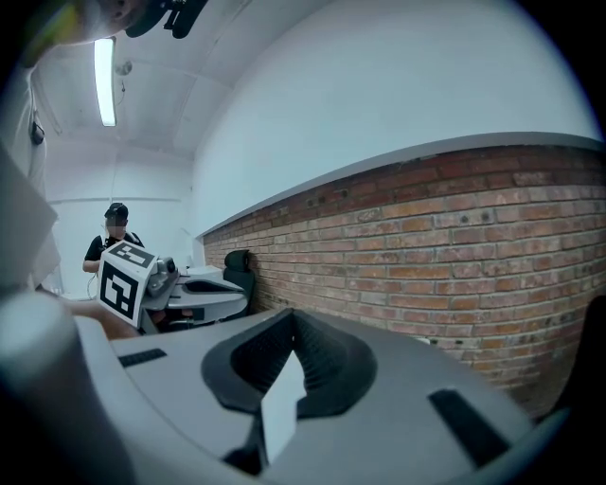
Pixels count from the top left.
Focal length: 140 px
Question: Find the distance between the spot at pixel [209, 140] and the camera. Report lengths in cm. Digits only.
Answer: 137

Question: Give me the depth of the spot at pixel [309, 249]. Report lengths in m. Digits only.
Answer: 0.73

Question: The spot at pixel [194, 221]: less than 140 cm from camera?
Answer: no

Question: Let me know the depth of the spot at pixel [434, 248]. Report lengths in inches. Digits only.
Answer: 15

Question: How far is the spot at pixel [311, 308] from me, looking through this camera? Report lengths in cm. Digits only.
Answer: 74

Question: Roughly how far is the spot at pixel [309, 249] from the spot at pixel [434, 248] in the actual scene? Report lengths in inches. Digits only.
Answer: 21

